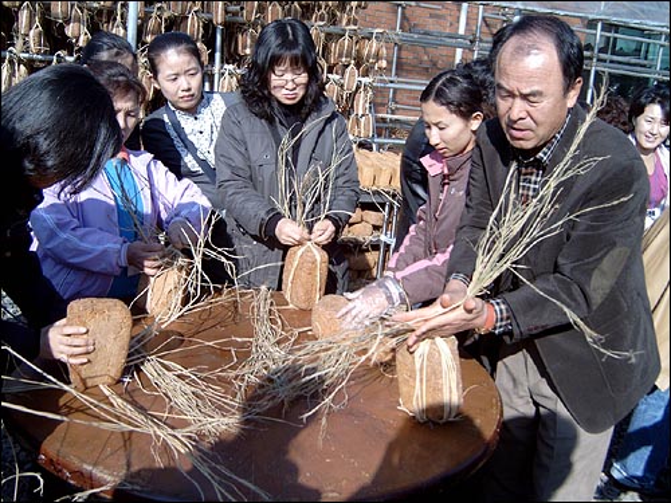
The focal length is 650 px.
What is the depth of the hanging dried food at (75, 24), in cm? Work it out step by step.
Edge pixels: (81, 8), (70, 39)
True size ~ 27.1 cm
Size in pixels = sqrt((81 - 70)**2 + (39 - 8)**2) = 33 px
Distance = focal length * true size / size in pixels = 650 * 27.1 / 33 = 533.8 cm
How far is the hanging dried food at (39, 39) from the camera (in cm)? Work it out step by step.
Edge pixels: (35, 21), (44, 52)
True size ~ 27.2 cm
Size in pixels = sqrt((44 - 35)**2 + (52 - 21)**2) = 32 px
Distance = focal length * true size / size in pixels = 650 * 27.2 / 32 = 552.5 cm
